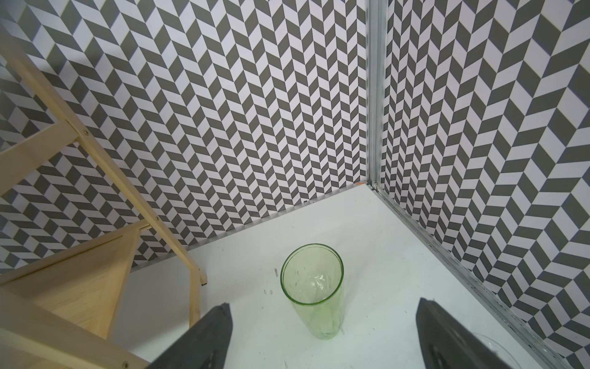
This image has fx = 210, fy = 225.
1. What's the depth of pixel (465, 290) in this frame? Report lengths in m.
Roughly 0.357m
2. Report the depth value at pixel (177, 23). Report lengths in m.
Roughly 0.340m
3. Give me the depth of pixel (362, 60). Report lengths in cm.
Roughly 47.6cm
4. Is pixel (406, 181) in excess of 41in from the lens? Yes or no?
No
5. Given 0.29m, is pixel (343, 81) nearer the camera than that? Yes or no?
No
